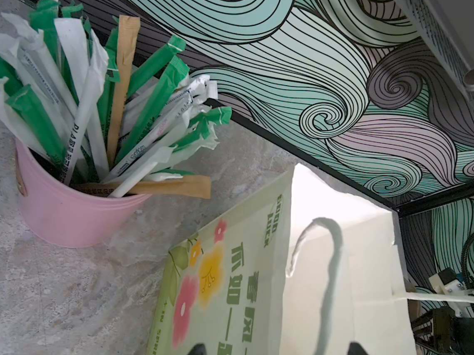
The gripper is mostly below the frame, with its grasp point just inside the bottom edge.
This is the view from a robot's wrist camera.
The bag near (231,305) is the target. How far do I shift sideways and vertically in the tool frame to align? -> 0.033 m to the left, then 0.069 m down.
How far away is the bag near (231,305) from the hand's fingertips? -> 0.112 m.
